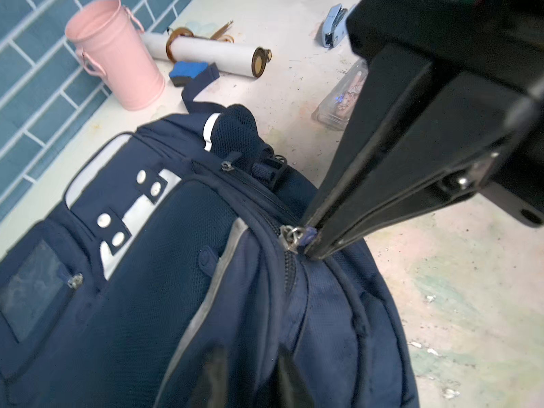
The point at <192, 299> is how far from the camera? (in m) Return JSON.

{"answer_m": 0.13}

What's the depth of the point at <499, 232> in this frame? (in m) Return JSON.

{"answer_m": 0.23}

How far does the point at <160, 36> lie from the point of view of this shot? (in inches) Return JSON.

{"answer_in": 16}

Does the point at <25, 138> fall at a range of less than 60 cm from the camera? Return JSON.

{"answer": true}

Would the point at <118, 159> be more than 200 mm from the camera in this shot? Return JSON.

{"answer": true}

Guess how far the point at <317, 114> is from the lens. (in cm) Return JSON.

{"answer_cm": 33}

